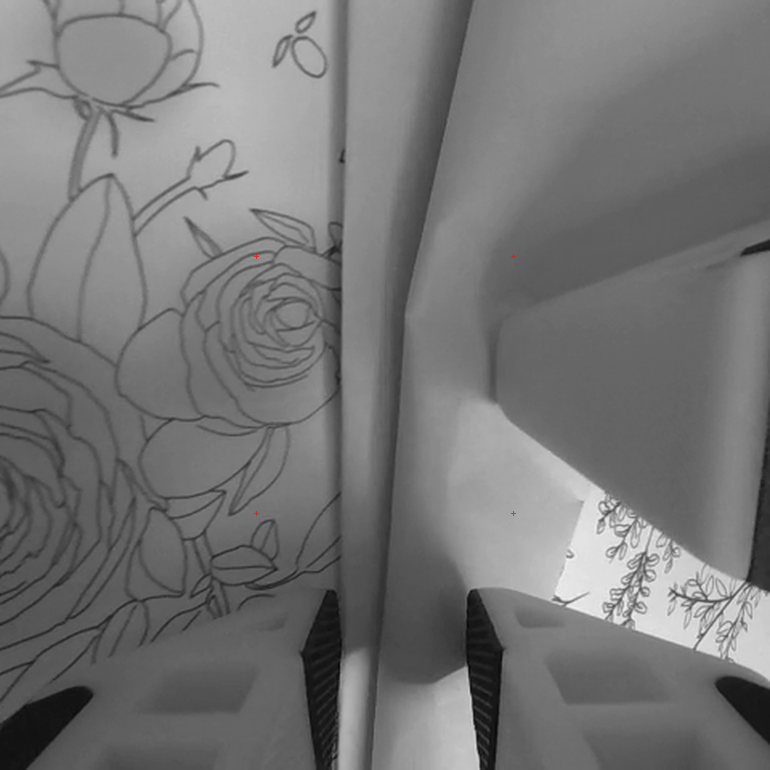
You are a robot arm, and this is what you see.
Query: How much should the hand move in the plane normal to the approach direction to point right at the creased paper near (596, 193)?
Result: Right: 2.9 cm / up: 5.7 cm.
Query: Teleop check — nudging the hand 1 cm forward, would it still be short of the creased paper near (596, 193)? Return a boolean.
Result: True
